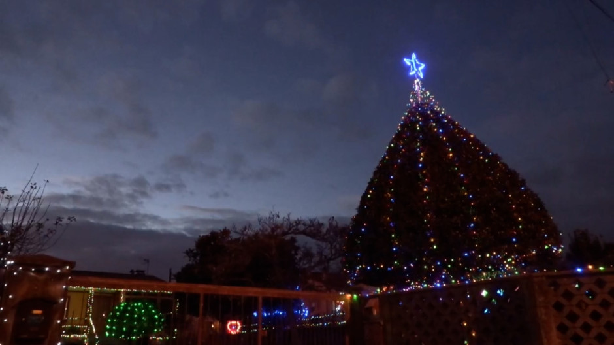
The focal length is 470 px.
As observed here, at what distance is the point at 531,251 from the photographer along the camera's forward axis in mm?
7500

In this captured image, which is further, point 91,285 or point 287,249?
point 287,249

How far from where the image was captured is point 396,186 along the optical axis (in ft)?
27.5

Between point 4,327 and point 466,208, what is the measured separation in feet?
21.2

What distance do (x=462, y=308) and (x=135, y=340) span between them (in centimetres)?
478

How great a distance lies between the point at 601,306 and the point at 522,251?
9.94 ft

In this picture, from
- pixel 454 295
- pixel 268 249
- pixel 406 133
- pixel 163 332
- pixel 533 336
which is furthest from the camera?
pixel 268 249

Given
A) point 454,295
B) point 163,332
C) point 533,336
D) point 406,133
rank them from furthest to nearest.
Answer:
point 406,133, point 163,332, point 454,295, point 533,336

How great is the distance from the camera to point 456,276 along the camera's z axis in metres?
7.45

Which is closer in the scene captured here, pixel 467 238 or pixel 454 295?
pixel 454 295

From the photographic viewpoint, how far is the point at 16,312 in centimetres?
454

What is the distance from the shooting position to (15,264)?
4633 millimetres

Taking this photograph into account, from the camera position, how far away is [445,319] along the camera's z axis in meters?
5.62

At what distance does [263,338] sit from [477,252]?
3.58 metres

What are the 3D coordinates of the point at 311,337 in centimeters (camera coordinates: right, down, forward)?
(6, 235, 669)

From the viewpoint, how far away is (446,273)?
7500 millimetres

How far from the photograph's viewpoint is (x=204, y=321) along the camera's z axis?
6.07 metres

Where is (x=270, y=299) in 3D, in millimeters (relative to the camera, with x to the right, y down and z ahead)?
(-503, 1762, 6520)

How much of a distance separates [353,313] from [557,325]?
287 cm

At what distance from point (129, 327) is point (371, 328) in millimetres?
3719

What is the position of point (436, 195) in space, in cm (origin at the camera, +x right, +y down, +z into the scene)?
(219, 39, 794)

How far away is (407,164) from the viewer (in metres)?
8.52

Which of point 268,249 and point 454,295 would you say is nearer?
point 454,295
